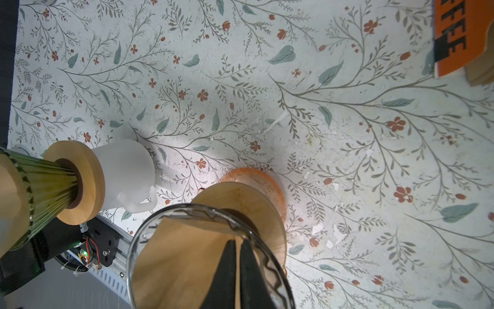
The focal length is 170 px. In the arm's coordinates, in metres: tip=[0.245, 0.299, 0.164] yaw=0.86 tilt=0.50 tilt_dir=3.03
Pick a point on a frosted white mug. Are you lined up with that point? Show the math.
Frosted white mug: at (125, 174)
Where the gripper would land: (268, 185)
Offset right in the image ≈ -0.190 m
Offset up in the image ≈ 0.012 m
Image right, in the arm's axes = (cos(yaw), sin(yaw)) = (cos(0.86), sin(0.86)) = (0.652, 0.758)
Image up, in the arm's axes = (-sin(yaw), cos(yaw)) = (-0.758, 0.652)
Move = offset right · image right + offset up · image up = -0.190 · (0.652, 0.758) + 0.012 · (-0.758, 0.652) = (-0.133, -0.136) m
Goal = tip + move = (0.245, 0.299) + (-0.133, -0.136) = (0.112, 0.163) m
Distance to move = √((-0.133)² + (-0.136)²) = 0.190 m
Lined up (within 0.02 m)? 0.190 ≥ 0.02, so no
